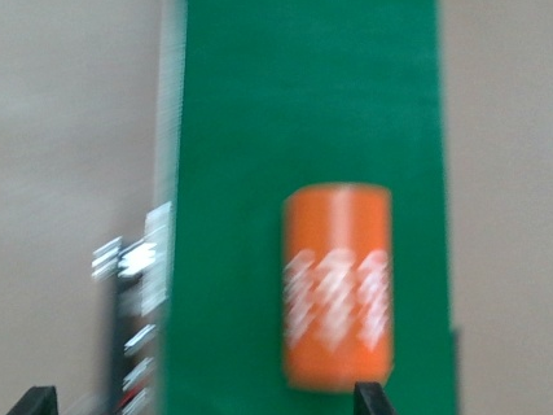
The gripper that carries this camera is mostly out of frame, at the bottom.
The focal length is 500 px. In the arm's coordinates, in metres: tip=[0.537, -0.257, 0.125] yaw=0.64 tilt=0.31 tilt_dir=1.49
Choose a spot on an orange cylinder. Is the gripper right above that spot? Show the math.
Orange cylinder: at (338, 225)
Where the gripper would land: (188, 363)
Gap right in the image ≈ 0.065 m
Gap up in the image ≈ 0.061 m
Image right, in the arm's axes = (cos(yaw), sin(yaw)) = (cos(0.64), sin(0.64)) = (0.802, 0.597)
Image up, in the arm's axes = (-sin(yaw), cos(yaw)) = (-0.597, 0.802)
Move = gap right * image right + gap up * image up = 0.065 * (0.802, 0.597) + 0.061 * (-0.597, 0.802) = (0.016, 0.088) m
Goal = tip + move = (0.537, -0.257) + (0.016, 0.088) = (0.553, -0.169) m
Distance to move = sqrt(0.016^2 + 0.088^2) = 0.089 m
Lined up (within 0.02 m)? 0.089 >= 0.02, so no
